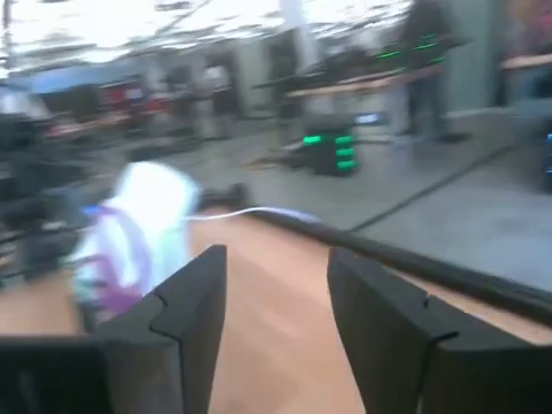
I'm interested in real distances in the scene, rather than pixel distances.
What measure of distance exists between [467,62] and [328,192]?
173.1cm

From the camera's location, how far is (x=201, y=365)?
0.259ft

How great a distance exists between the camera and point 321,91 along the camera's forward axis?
3712mm

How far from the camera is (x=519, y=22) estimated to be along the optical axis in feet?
9.260

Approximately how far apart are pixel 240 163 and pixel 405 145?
1644mm

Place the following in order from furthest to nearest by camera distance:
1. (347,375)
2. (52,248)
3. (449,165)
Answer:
(449,165) → (52,248) → (347,375)

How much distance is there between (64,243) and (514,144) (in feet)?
10.877

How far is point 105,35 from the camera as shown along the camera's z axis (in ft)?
11.714

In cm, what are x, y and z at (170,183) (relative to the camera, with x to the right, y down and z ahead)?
(-12.6, -2.8, 43.0)

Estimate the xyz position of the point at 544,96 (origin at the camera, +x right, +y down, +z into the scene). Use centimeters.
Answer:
(183.1, -76.2, 267.0)

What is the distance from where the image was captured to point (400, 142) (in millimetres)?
3654

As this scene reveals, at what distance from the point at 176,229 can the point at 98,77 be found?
3929 millimetres

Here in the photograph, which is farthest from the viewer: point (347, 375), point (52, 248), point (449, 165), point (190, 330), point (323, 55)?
point (323, 55)

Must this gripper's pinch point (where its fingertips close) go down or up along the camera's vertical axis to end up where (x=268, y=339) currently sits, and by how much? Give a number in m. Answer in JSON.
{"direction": "down", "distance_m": 0.112}

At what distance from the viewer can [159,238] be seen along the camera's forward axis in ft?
1.322

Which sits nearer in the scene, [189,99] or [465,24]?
[465,24]

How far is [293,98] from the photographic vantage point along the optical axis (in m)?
3.766

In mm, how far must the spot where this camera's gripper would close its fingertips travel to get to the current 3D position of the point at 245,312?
322

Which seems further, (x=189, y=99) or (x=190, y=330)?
(x=189, y=99)

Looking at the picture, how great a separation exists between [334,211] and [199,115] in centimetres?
213.1

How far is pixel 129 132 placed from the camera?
3912 millimetres

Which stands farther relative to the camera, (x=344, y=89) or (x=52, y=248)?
(x=344, y=89)

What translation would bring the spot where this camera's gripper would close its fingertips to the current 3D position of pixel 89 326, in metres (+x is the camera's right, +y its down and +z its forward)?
(-0.157, 0.081, 0.184)

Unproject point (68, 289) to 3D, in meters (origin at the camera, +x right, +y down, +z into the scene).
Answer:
(-0.324, 0.128, 0.546)

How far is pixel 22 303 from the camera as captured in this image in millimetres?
530

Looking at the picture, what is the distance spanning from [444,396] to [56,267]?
721 millimetres

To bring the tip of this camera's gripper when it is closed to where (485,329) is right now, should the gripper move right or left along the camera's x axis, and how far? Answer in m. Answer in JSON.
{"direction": "right", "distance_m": 0.034}
